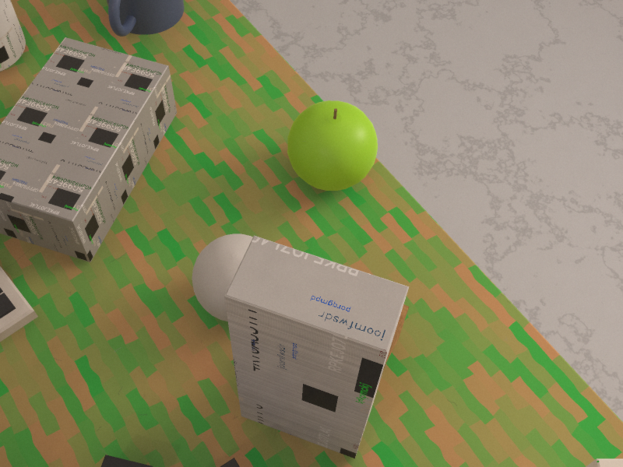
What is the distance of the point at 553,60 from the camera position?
1837 mm

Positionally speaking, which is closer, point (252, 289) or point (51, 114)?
point (252, 289)

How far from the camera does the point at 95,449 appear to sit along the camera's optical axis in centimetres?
51.9

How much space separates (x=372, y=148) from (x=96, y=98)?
23.2 cm

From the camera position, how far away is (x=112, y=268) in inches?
23.50

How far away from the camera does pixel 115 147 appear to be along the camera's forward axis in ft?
1.920

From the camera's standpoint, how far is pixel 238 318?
1.289ft

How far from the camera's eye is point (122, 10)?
2.357ft

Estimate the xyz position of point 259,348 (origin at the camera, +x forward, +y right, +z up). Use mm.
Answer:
(416, -29, -65)

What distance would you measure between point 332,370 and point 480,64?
5.092ft

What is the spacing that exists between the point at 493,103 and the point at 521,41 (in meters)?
0.235

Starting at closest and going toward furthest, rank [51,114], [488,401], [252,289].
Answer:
[252,289], [488,401], [51,114]

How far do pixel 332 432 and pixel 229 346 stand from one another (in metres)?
0.116

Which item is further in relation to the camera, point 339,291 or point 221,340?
point 221,340

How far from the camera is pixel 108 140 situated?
23.18 inches

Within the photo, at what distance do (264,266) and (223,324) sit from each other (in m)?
0.201

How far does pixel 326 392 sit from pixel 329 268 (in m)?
0.091

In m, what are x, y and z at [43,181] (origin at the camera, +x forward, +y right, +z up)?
(0.565, -0.205, 0.040)

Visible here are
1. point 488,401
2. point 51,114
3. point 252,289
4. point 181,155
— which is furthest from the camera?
point 181,155

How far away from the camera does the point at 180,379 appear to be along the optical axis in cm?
54.9

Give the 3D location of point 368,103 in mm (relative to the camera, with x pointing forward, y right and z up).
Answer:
(1740, 135, 307)

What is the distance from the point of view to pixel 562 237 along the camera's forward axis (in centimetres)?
155.7

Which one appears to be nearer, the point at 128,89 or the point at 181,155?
the point at 128,89
